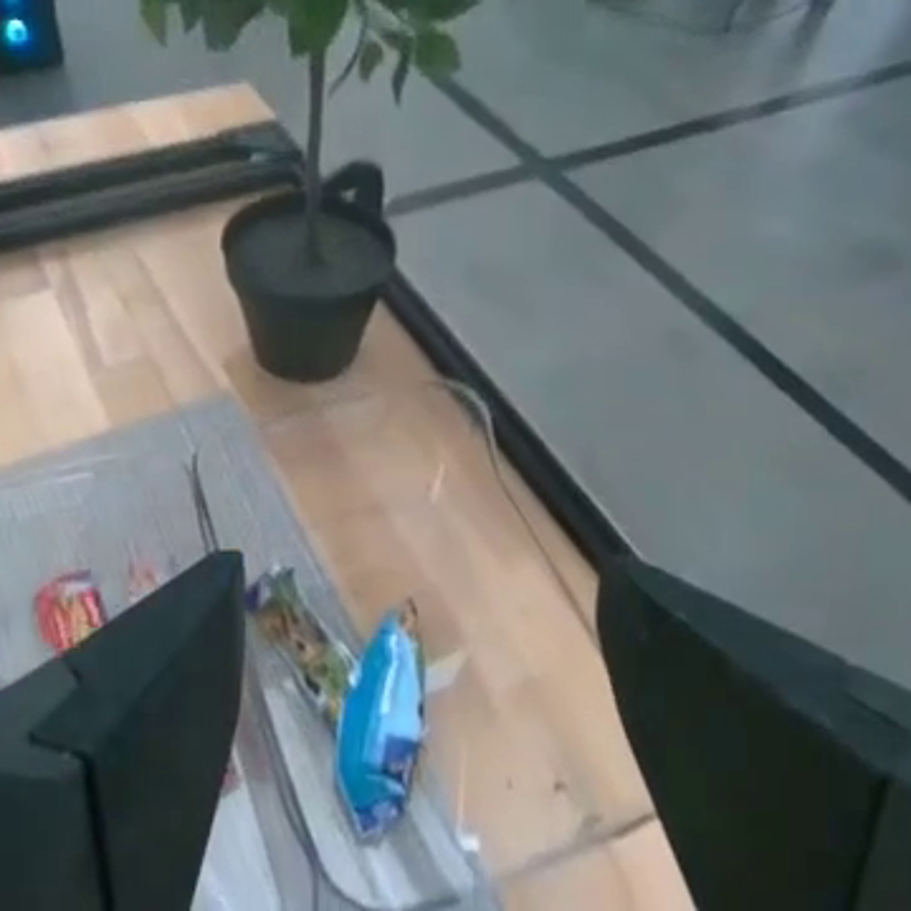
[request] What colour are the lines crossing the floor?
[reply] Dark grey or black
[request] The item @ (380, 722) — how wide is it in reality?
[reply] Somewhere near 4.6 centimeters.
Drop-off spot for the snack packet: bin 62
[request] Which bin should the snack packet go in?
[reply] Bin 62
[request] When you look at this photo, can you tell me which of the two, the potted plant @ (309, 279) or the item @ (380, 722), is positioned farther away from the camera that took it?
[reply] I'd go with the potted plant.
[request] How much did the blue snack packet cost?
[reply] I can't tell the packet's price from the photo.
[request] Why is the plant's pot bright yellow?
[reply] The plant's pot isn't yellow; it is dark, nearly black.
